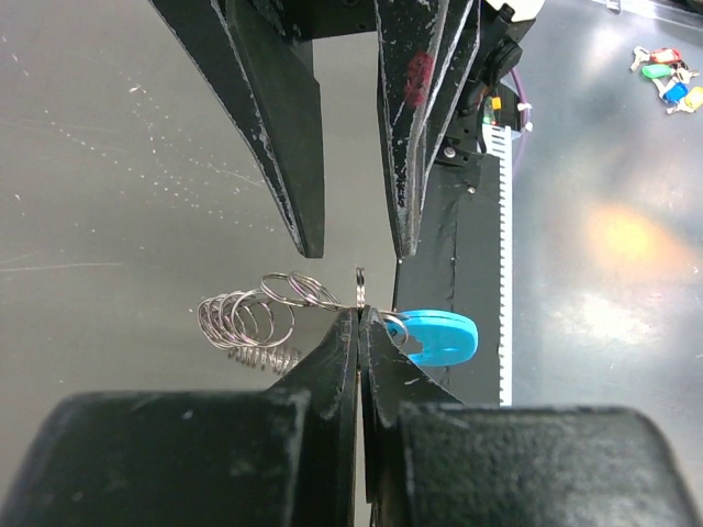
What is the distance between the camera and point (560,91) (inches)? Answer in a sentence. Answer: Point (560,91) sits 22.8 inches from the camera.
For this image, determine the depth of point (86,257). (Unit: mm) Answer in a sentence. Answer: From where the picture was taken, point (86,257) is about 397 millimetres away.
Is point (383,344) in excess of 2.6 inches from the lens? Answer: Yes.
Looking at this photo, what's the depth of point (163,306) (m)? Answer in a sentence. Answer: Point (163,306) lies at roughly 0.396 metres from the camera.
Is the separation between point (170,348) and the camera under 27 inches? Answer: Yes.
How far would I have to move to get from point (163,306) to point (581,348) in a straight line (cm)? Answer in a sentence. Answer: distance from point (163,306) to point (581,348) is roughly 43.0 centimetres
